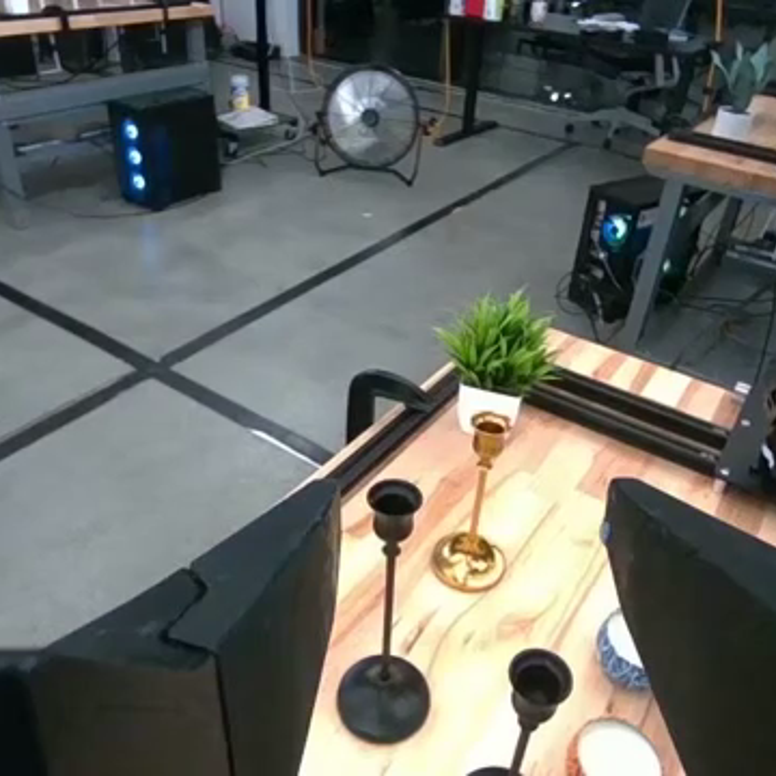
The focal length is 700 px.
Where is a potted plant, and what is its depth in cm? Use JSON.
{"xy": [492, 341], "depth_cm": 75.0}
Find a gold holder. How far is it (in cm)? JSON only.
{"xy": [468, 559], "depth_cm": 65.6}
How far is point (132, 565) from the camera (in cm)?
174.5
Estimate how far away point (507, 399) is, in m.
0.776
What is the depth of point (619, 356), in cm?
100.5
